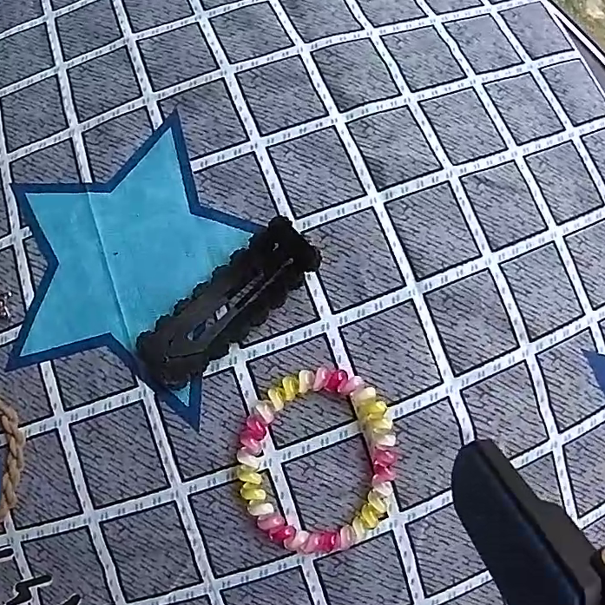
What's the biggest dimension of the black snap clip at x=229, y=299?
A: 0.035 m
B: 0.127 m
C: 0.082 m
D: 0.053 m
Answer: C
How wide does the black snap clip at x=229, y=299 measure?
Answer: 0.027 m
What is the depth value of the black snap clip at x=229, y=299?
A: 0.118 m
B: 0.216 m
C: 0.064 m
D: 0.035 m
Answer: B
